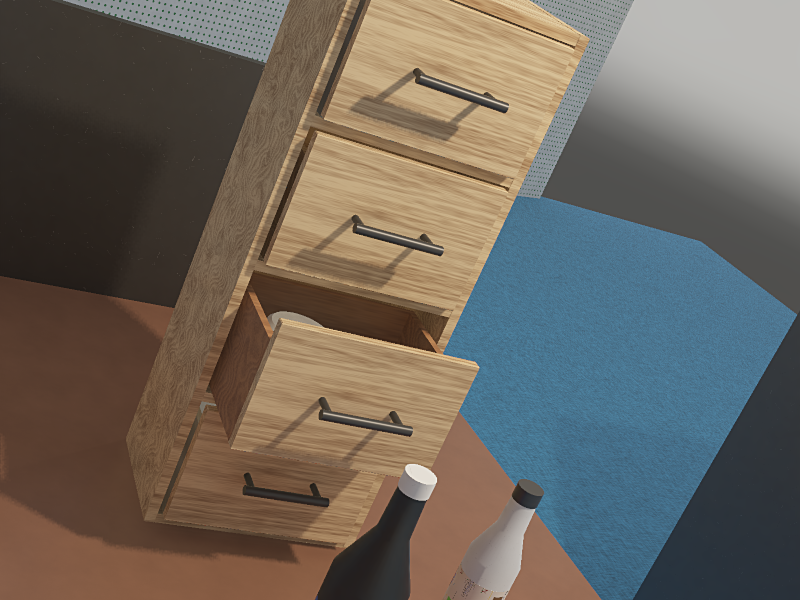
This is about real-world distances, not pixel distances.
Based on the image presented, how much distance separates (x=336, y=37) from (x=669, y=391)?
142.65 inches

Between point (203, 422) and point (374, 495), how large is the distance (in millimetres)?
250

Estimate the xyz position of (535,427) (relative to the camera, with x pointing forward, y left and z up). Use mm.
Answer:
(3738, -422, -398)

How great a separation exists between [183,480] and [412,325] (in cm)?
31.1

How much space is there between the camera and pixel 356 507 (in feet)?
4.641

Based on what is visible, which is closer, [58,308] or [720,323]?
[58,308]

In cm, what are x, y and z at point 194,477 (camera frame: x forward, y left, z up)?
(132.1, 22.6, -19.6)

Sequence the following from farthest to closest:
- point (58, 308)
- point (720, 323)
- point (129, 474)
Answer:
1. point (720, 323)
2. point (58, 308)
3. point (129, 474)

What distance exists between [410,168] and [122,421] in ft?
1.776

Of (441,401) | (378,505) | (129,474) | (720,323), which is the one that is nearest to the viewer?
(441,401)

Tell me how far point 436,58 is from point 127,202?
2.379 feet

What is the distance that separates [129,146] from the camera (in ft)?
5.612

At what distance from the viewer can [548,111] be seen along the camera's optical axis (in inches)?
49.57

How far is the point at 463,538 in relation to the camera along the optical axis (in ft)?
5.211

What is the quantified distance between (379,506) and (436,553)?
0.102 metres

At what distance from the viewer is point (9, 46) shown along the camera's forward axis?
1580 millimetres

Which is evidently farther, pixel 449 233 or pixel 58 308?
pixel 58 308

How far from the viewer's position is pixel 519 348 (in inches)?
169.99

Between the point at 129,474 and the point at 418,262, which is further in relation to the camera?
the point at 129,474

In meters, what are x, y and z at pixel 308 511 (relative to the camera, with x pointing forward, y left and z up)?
(1.394, 0.106, -0.246)

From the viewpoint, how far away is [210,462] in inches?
51.90

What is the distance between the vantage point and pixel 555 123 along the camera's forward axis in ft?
20.679

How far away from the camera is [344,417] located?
118.4 centimetres
